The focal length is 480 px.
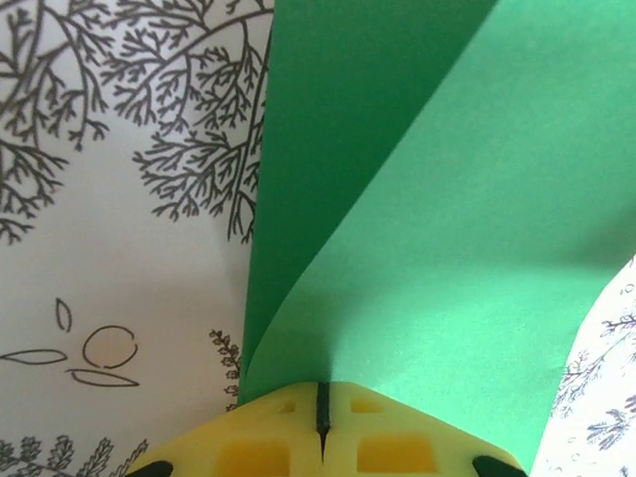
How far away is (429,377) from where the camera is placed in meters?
0.11

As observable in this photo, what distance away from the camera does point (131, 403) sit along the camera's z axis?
7.5 cm

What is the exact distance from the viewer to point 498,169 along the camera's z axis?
8.9cm

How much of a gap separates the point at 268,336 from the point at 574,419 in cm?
12.8

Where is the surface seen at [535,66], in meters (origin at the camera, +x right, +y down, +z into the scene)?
(0.037, -0.029, 0.081)

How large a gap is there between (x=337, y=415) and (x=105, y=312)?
1.51 inches

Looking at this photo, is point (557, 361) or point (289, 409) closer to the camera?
point (289, 409)

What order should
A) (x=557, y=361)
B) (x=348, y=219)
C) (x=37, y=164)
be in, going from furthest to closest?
1. (x=557, y=361)
2. (x=348, y=219)
3. (x=37, y=164)

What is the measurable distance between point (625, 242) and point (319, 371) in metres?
0.10

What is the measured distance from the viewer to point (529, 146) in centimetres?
9.0

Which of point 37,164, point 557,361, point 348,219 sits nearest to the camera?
point 37,164

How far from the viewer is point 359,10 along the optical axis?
67mm

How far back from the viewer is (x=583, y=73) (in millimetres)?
86

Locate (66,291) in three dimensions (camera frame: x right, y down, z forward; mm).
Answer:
(-34, 7, 64)

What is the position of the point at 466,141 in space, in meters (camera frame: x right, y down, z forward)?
(0.025, -0.017, 0.082)

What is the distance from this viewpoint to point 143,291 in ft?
0.23

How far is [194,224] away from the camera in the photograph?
0.07m

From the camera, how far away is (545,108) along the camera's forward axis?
0.09 meters

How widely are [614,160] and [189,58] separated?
93 millimetres

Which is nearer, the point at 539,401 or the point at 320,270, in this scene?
the point at 320,270

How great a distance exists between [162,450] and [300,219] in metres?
0.04

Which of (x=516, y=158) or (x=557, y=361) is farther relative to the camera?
(x=557, y=361)

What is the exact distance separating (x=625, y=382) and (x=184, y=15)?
18.5 cm
